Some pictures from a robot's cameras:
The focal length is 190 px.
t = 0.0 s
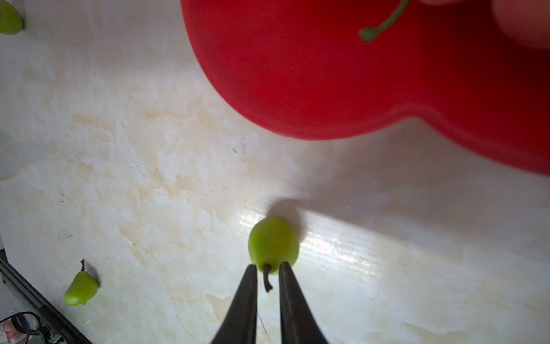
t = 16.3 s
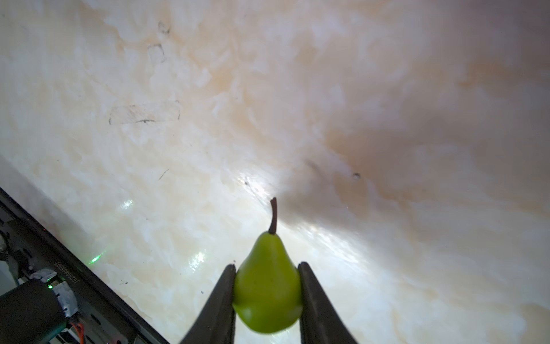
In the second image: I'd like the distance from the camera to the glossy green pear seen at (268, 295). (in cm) Roughly 7.2 centimeters.
